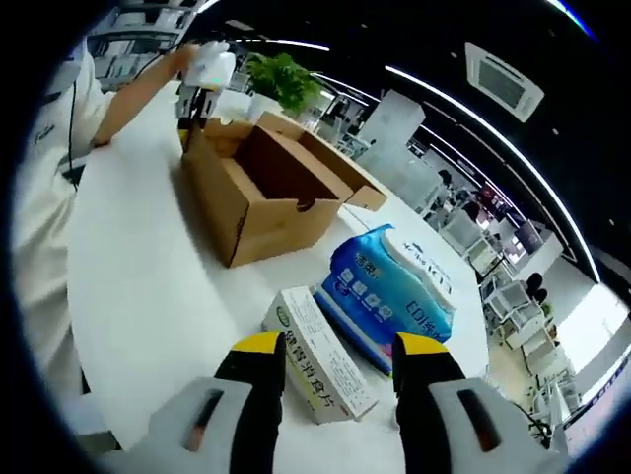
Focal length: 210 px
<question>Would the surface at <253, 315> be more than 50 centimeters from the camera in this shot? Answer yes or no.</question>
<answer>No</answer>
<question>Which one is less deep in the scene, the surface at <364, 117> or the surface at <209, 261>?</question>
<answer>The surface at <209, 261></answer>
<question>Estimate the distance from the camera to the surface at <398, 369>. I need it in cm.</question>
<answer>Roughly 7.9 centimeters</answer>
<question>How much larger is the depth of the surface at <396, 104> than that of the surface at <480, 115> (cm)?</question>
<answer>Roughly 205.5 centimeters</answer>
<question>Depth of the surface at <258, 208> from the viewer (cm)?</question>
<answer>Roughly 18.3 centimeters</answer>
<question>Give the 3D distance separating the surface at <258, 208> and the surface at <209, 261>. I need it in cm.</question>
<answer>Roughly 9.3 centimeters</answer>
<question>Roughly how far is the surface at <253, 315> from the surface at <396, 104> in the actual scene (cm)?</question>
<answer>Roughly 582.6 centimeters</answer>
